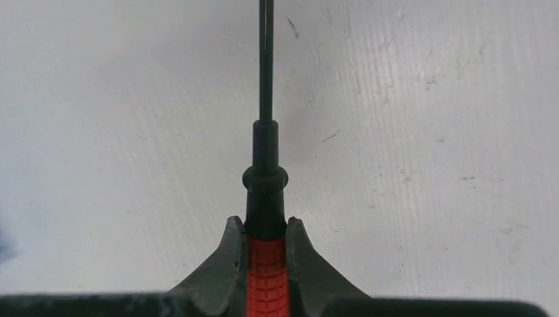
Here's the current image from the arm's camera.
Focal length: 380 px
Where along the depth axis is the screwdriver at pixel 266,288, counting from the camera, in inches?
Its depth is about 5.0 inches.
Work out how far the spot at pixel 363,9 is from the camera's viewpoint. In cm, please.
Close to 21.0 centimeters.
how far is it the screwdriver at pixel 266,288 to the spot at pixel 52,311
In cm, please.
Roughly 9.9 centimeters in a straight line.
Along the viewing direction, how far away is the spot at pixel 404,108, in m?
0.224 meters or so.
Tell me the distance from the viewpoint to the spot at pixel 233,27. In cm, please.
Its depth is about 22.1 centimeters.
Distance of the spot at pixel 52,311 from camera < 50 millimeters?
Yep
